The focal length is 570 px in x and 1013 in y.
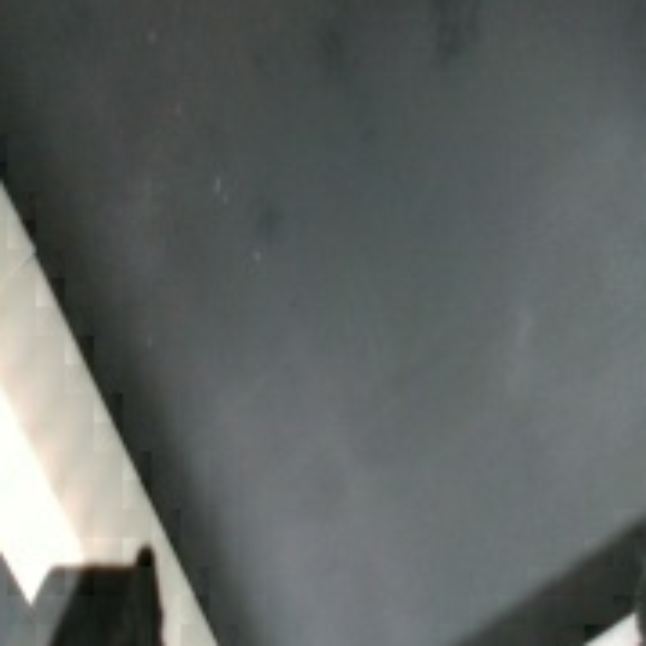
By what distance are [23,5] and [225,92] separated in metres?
0.056

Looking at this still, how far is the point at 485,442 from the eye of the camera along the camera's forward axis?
17.4 cm

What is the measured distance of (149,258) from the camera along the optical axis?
0.174m

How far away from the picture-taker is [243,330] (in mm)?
176

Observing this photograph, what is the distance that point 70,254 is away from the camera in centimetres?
17.6

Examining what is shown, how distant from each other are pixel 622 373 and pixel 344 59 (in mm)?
96

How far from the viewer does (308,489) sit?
187mm

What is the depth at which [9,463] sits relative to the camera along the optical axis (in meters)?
0.159

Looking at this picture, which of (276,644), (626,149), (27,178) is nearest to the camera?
(626,149)

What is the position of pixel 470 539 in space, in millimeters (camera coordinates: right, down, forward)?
(48, 40, 184)

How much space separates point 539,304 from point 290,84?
0.079 m

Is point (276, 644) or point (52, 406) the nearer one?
point (52, 406)

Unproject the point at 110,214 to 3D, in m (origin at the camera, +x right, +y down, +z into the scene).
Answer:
(-0.062, -0.018, 0.172)

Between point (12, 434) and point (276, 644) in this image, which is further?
point (276, 644)

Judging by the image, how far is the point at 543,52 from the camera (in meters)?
0.145

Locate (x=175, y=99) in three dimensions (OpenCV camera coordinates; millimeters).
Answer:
(-41, -35, 161)

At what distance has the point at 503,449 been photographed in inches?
6.86

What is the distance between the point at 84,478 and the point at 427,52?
11.9cm

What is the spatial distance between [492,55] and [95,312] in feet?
0.409

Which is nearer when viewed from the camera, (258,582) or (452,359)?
(452,359)

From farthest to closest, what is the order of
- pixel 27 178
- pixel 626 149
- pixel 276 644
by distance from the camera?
pixel 276 644 > pixel 27 178 > pixel 626 149

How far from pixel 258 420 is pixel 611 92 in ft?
0.379

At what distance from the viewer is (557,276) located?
15.9cm
